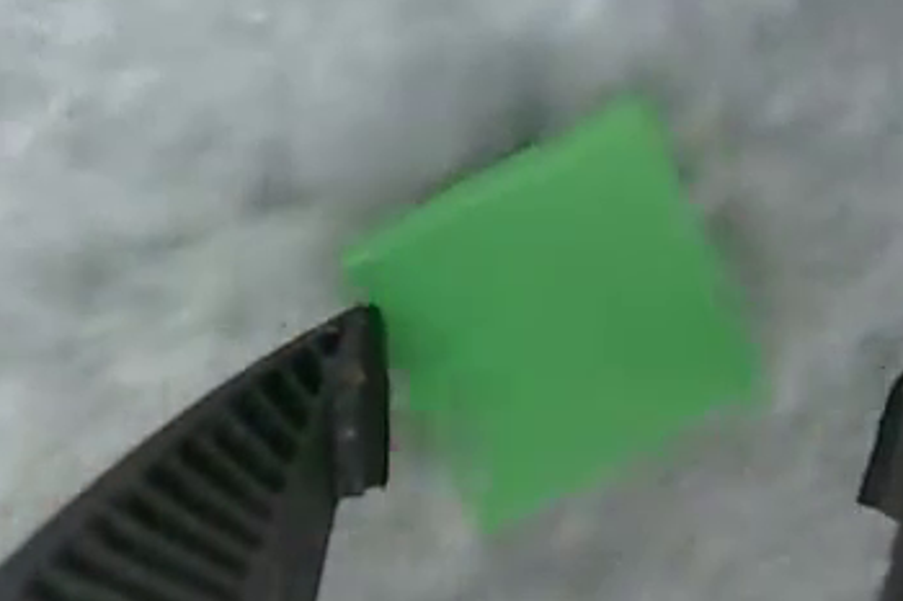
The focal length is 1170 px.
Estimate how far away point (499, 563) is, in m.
0.143
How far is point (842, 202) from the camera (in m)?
0.141
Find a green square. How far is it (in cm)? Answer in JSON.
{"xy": [563, 315], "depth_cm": 13.1}
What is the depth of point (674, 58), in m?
0.135
